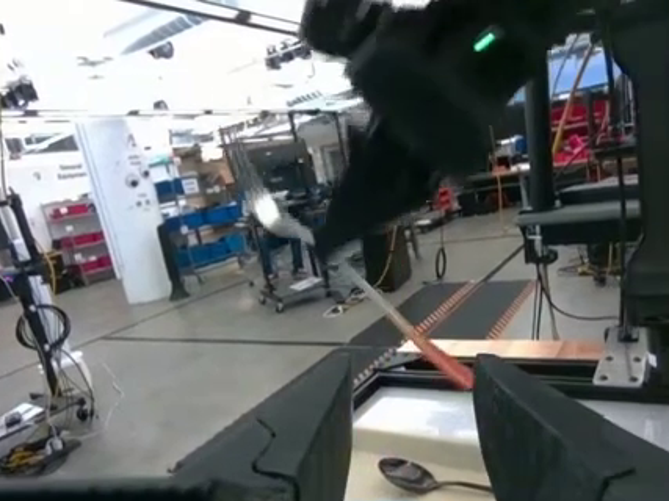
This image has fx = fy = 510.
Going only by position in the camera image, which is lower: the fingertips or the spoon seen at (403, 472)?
the spoon seen at (403, 472)
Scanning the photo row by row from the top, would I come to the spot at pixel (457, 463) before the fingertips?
no
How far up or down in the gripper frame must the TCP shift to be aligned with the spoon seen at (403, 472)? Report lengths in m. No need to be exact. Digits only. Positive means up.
-0.27
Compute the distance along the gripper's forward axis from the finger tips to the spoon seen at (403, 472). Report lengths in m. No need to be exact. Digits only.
0.29
